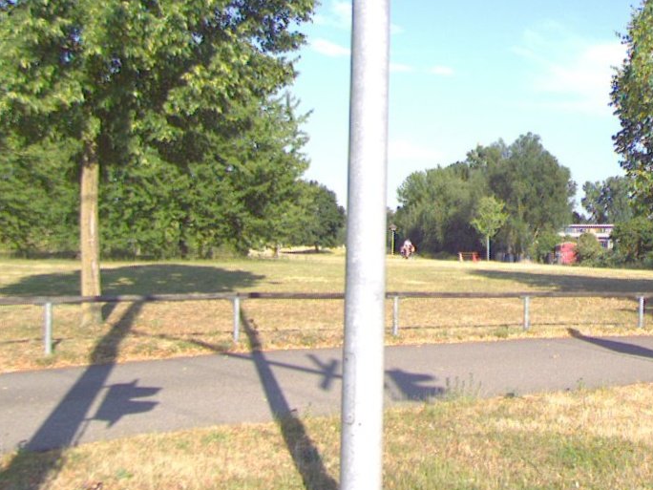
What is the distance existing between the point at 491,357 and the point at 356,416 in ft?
14.0

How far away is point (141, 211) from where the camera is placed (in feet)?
129

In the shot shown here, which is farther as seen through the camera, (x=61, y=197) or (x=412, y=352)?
(x=61, y=197)

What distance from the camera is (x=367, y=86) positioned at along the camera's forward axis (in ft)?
13.9

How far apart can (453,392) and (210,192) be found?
30.7 m

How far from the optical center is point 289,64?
1464 centimetres

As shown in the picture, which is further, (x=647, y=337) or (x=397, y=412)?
(x=647, y=337)

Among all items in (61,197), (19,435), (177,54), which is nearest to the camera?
(19,435)

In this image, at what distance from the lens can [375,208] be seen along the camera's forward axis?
4.23 meters

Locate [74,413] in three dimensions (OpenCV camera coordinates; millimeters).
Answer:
(-2117, 1386, 8465)

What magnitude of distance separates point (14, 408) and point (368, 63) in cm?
574

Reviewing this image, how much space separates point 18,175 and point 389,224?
40776 millimetres

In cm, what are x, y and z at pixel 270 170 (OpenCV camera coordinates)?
(-220, -299, 4046)

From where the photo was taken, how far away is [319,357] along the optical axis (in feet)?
38.5

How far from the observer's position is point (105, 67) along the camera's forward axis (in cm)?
1329

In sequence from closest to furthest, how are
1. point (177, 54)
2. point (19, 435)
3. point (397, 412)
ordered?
point (19, 435) → point (397, 412) → point (177, 54)

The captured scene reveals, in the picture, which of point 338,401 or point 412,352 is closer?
point 338,401

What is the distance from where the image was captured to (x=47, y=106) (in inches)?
495

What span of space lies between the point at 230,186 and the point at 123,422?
101 feet

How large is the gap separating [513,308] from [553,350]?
18.0ft

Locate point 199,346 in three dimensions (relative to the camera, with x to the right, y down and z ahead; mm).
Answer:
(-1554, 1217, 12159)

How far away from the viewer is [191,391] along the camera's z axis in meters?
9.45

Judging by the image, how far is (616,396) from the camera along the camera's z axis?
878cm
